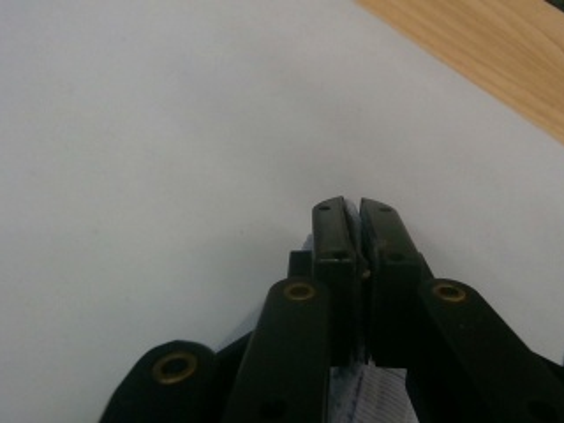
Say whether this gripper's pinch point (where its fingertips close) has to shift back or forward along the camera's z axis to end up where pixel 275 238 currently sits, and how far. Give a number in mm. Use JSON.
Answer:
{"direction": "forward", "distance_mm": 30}

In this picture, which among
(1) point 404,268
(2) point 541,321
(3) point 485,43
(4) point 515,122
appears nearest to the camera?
(1) point 404,268

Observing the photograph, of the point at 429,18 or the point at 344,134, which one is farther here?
the point at 429,18

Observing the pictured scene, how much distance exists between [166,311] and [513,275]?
12.5cm

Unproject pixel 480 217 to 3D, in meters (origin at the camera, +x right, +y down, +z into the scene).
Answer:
(0.077, 0.002, 0.143)

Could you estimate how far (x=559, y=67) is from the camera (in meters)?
0.190

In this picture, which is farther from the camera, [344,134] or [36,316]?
[344,134]

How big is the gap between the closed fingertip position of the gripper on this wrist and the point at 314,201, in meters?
0.037

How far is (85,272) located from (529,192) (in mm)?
170

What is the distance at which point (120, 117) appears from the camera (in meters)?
0.161

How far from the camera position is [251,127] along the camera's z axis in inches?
6.23

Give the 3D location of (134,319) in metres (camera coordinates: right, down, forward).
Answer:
(-0.049, 0.037, 0.133)

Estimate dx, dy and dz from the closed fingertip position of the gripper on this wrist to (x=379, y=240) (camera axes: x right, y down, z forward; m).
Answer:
(0.004, 0.000, -0.028)

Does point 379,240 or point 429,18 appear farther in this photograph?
point 429,18

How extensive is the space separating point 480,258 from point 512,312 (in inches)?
0.85

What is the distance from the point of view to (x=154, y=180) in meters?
0.151

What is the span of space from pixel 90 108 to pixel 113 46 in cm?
3.2

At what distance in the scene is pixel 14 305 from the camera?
136 mm

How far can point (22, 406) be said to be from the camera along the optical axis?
12.5cm

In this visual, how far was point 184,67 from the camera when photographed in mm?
169

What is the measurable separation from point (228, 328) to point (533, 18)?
22.7 centimetres

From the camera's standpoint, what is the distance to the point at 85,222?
14.6 centimetres

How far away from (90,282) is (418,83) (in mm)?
152

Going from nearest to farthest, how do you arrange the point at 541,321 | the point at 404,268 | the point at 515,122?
the point at 404,268 < the point at 541,321 < the point at 515,122

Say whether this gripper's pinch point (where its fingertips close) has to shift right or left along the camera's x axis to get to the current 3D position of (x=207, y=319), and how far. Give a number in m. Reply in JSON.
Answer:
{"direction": "left", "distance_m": 0.043}

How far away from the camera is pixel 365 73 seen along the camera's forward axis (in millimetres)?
167

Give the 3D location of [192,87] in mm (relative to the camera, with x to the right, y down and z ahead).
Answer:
(-37, -53, 165)
